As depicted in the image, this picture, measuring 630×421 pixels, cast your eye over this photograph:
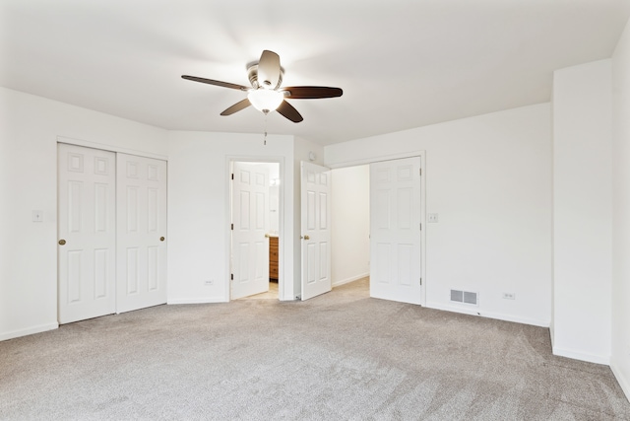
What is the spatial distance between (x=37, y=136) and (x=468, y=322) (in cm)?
504

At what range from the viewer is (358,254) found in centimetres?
613

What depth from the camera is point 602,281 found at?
7.98 feet

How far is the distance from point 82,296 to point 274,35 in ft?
11.8

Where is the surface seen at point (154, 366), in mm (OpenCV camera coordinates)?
(-1282, 1239, 2482)

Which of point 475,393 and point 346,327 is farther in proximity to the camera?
point 346,327

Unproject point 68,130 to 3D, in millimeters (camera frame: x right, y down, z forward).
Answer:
(-2733, -884, 3453)

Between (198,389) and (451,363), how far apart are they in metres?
1.95

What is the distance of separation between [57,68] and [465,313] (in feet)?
16.0

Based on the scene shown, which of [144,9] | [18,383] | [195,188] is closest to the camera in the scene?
[144,9]

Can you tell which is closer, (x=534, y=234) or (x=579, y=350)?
(x=579, y=350)

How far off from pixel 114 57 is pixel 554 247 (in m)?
3.91

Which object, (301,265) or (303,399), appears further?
(301,265)

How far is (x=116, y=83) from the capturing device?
2.89m

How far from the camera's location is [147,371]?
240 cm

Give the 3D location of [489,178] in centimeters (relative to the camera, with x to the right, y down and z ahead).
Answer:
(209, -38, 372)

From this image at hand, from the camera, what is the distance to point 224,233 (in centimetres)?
441

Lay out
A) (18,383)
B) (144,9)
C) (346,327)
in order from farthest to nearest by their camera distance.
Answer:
(346,327) > (18,383) > (144,9)

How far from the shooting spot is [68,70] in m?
2.65

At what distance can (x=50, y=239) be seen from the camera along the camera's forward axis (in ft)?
10.9

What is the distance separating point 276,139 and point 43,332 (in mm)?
3477

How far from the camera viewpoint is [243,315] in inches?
150

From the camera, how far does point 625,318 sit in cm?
209
